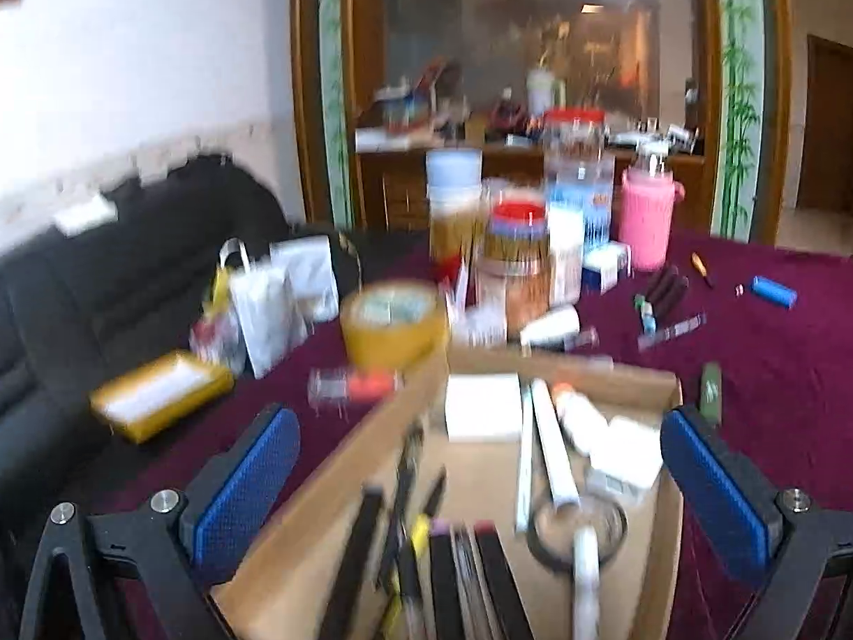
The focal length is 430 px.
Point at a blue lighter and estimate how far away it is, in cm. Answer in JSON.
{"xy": [772, 291], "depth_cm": 50.2}
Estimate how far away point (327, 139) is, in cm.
162.1
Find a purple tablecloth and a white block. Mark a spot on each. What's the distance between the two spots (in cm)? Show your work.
Purple tablecloth: at (832, 404), depth ≈ 30.2 cm
White block: at (483, 406), depth ≈ 31.7 cm
Gap across the image ≈ 34.3 cm
Depth gap = 31.7 - 30.2 = 1.5 cm
Total distance = sqrt(gap across the image^2 + depth gap^2) = sqrt(34.3^2 + 1.5^2) = 34.3 cm
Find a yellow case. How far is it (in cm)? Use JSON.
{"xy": [161, 396], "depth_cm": 72.6}
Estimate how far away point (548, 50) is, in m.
1.328
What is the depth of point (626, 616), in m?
0.168
